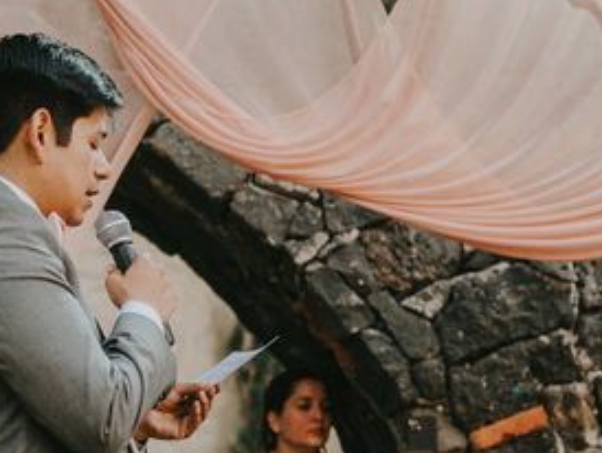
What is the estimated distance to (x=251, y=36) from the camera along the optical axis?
3910 millimetres

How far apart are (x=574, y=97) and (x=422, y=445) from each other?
0.95m

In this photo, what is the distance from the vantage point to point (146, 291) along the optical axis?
7.88ft

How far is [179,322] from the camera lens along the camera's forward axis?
826 centimetres

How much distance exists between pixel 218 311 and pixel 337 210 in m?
3.83

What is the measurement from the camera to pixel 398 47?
3881mm

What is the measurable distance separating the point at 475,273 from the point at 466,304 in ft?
0.33

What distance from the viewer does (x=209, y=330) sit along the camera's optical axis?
8.41 metres

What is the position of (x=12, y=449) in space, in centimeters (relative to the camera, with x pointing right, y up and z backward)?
(-39, -30, -222)

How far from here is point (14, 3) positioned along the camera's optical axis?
3.95 meters

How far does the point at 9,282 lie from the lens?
86.7 inches

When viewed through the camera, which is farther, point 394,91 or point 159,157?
point 159,157

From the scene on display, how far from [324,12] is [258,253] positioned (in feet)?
3.15

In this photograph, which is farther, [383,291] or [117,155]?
[383,291]

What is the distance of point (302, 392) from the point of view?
14.8 ft

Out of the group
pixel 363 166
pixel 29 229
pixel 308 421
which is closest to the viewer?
pixel 29 229

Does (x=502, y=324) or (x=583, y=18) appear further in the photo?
(x=502, y=324)

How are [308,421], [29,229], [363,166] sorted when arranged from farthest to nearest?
[308,421] → [363,166] → [29,229]

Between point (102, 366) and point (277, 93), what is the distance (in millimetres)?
1780

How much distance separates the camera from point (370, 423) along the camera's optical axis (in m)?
4.91

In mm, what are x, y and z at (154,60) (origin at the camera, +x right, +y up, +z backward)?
(-337, 384, -3817)

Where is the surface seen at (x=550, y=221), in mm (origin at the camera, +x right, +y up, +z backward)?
(588, 14, -3786)

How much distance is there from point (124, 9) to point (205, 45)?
20cm
